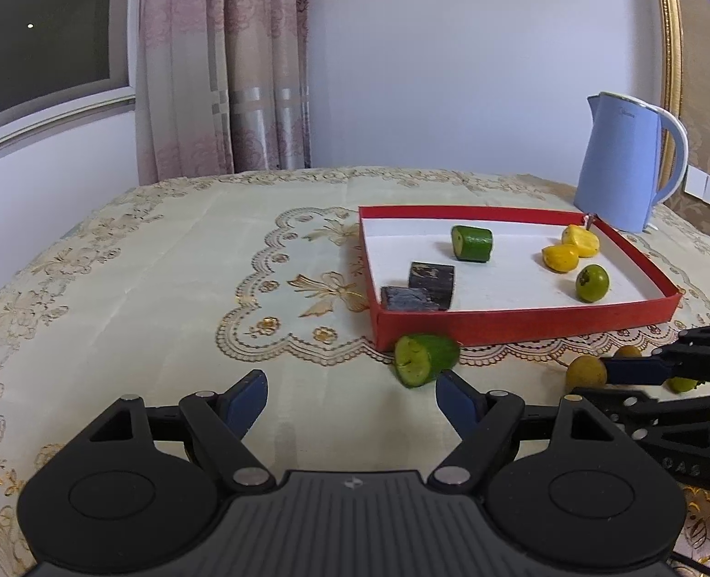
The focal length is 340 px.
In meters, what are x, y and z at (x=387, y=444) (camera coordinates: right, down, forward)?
(0.017, 0.082, 0.167)

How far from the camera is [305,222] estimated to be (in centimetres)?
41.3

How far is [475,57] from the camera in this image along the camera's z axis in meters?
0.972

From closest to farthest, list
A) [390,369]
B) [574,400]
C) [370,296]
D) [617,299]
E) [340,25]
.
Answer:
[574,400]
[390,369]
[370,296]
[617,299]
[340,25]

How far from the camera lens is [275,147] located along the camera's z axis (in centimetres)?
100.7

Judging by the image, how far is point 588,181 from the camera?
1.553ft

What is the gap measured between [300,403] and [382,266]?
0.540 ft

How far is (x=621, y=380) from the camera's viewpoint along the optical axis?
6.39 inches

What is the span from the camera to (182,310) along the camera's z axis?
0.265 m

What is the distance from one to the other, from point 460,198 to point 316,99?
3.260 feet

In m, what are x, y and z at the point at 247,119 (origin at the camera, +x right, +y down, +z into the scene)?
(-0.296, -0.470, 0.836)

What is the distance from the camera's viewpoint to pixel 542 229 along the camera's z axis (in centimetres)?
38.0

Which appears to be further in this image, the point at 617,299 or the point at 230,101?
the point at 230,101

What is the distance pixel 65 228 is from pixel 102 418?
35.08 inches

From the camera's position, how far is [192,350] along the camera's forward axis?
226mm

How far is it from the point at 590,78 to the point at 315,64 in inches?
42.24

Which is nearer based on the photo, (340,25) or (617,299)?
(617,299)

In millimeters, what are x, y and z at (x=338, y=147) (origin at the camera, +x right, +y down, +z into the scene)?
(-64, -564, 1292)

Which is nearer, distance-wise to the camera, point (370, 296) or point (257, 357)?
point (257, 357)

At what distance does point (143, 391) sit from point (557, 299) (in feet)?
1.128

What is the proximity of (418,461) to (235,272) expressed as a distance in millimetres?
239

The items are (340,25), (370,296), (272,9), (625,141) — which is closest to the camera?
(370,296)

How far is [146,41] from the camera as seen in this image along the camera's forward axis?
1.914 feet
